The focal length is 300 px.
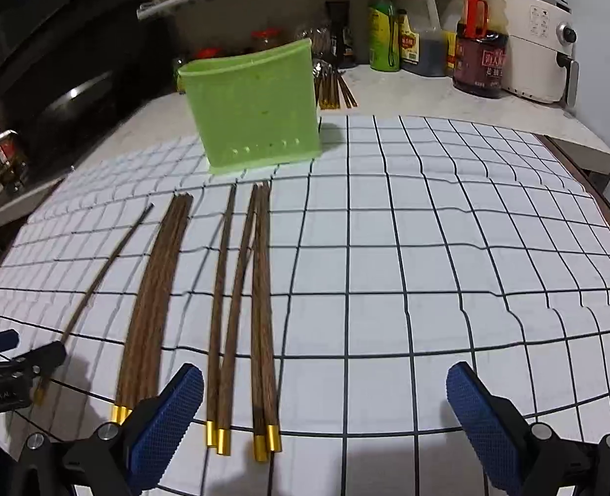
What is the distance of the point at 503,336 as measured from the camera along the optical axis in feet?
0.53

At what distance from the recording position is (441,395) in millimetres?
146

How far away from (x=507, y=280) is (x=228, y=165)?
0.31 meters

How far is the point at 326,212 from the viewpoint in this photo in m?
0.27

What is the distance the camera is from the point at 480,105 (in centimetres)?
46.7

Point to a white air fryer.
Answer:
(535, 44)

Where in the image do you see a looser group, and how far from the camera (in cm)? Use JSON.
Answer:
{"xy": [233, 319], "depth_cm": 20.3}

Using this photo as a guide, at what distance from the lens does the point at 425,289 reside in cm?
19.8

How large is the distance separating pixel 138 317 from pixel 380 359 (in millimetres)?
184

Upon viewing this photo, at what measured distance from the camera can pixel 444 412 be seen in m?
0.14

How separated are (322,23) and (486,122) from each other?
48.4 centimetres

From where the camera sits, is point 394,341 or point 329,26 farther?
point 329,26

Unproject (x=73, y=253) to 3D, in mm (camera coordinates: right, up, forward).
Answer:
(-287, 3, 296)

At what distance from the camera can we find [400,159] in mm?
316

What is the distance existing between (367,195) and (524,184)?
188mm

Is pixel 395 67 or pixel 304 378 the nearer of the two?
pixel 304 378

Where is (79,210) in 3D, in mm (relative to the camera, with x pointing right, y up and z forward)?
(-338, 67, 362)

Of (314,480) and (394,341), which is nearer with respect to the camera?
(314,480)

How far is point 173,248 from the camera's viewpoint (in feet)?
0.86
